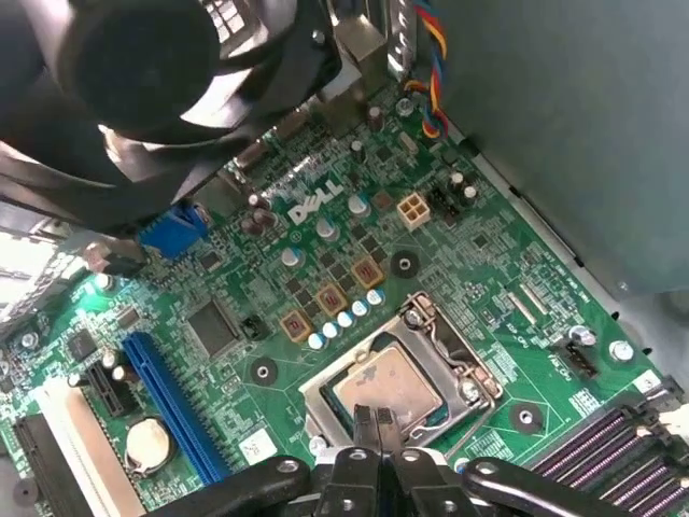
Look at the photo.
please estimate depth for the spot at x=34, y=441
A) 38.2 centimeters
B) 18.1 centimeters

B

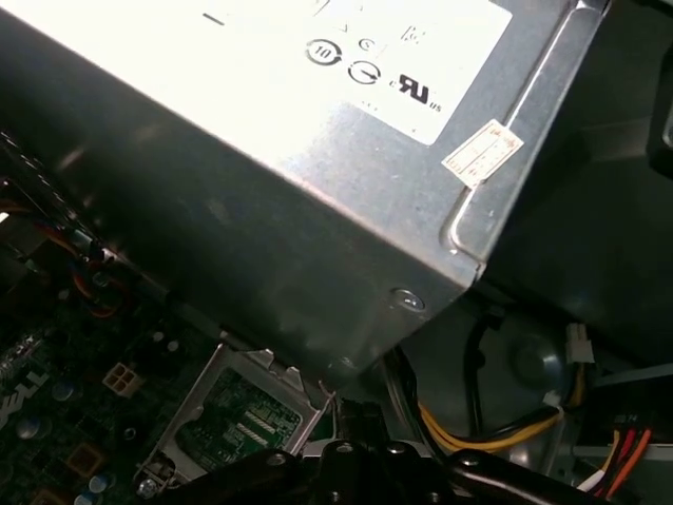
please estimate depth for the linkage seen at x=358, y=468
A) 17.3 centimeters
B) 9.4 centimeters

B

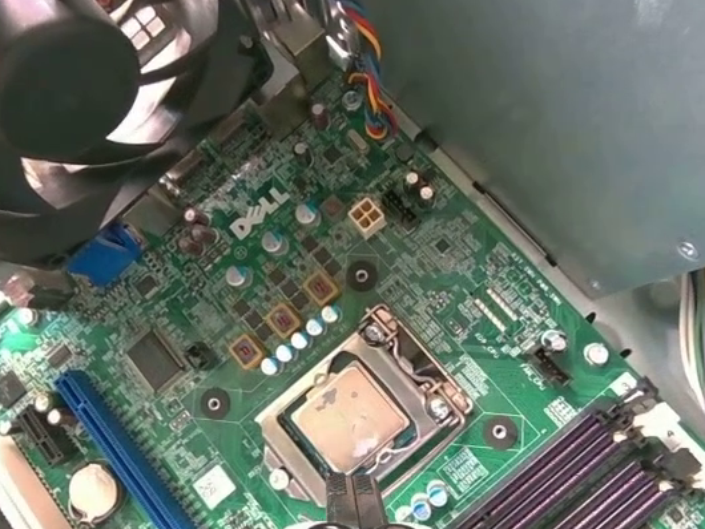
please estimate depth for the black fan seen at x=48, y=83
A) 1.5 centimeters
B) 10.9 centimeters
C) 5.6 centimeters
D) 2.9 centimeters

B

